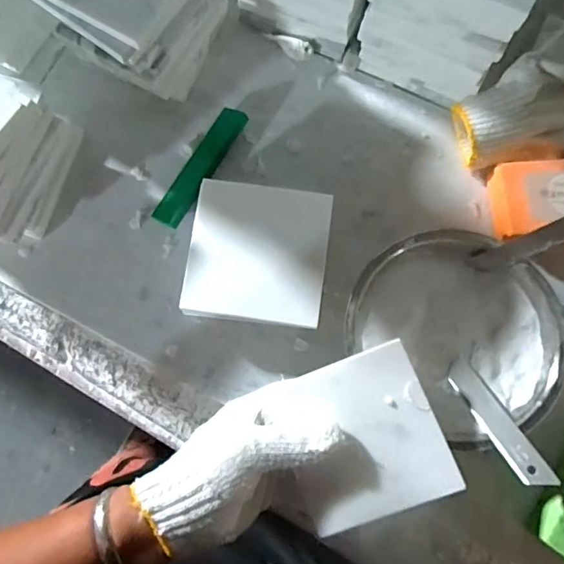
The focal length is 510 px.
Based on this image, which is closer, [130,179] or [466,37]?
[466,37]

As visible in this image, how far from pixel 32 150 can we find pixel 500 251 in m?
0.348

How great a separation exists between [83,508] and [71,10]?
13.17 inches

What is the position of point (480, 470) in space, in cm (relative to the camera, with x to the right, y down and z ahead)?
(14.4, 13.6, 38.6)

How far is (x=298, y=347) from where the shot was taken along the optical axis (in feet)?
1.322

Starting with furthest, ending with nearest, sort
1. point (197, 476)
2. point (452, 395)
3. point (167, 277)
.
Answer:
point (167, 277) → point (452, 395) → point (197, 476)

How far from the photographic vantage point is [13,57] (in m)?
0.419

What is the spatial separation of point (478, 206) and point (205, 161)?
22.6 centimetres

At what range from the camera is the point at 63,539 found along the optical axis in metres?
0.317

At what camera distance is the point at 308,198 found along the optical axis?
15.13 inches

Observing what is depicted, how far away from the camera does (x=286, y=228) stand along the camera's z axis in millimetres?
380

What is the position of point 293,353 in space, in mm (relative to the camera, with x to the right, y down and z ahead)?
(8, 55, 403)

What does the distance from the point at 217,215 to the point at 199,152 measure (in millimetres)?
76

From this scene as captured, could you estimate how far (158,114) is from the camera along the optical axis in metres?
0.440

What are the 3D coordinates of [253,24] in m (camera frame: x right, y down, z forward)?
(-0.025, -0.231, 0.444)

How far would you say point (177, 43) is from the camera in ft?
1.297

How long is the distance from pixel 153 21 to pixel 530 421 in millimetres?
372

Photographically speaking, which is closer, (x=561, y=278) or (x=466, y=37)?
(x=466, y=37)

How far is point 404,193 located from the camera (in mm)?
428

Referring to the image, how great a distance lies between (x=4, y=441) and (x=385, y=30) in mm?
1174

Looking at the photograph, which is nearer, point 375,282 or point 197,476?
point 197,476

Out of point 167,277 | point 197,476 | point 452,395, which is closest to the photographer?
point 197,476

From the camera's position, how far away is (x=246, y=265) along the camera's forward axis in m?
0.374
